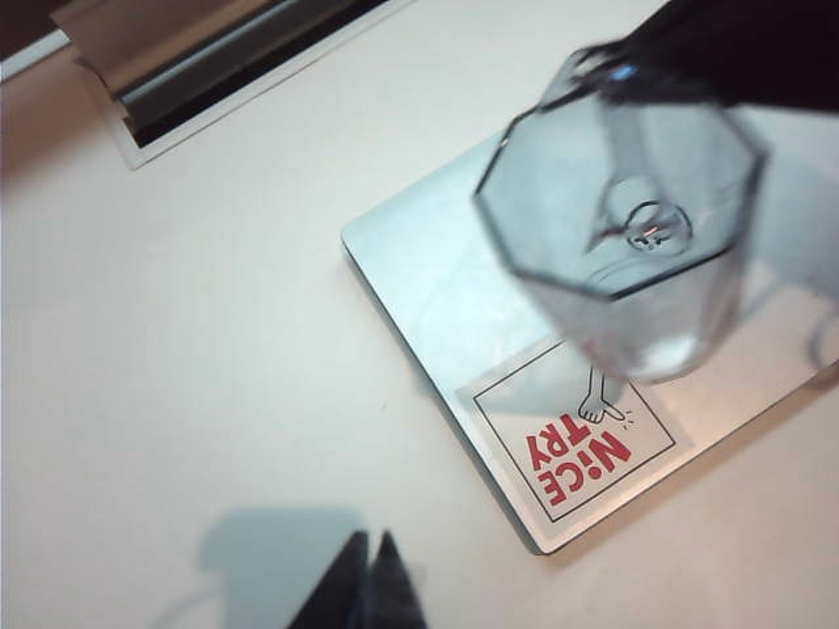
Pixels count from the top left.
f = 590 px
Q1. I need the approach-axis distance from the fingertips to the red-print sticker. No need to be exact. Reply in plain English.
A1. About 19 centimetres along the axis.

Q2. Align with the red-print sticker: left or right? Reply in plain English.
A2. Looks like right.

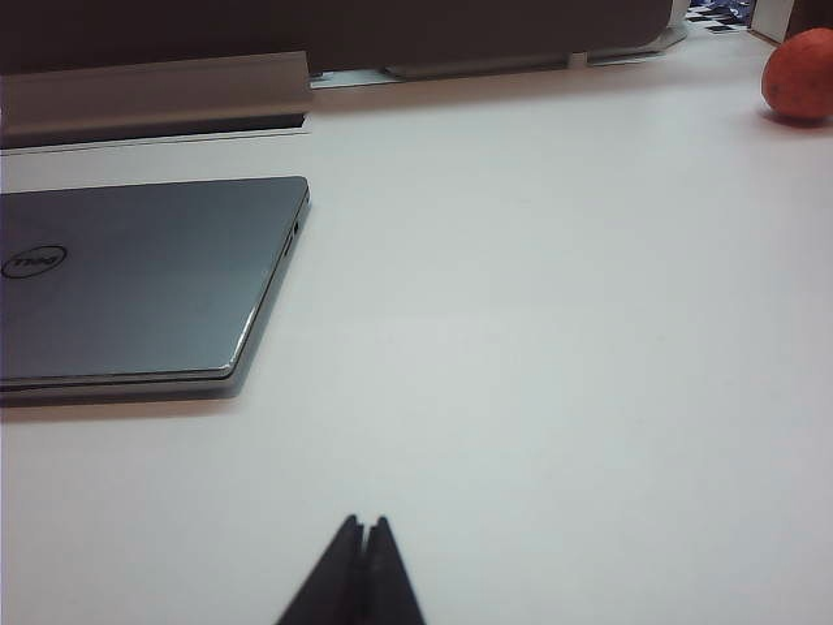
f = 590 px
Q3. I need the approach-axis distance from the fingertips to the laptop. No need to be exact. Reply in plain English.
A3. About 25 centimetres along the axis.

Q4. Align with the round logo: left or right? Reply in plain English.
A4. Looks like left.

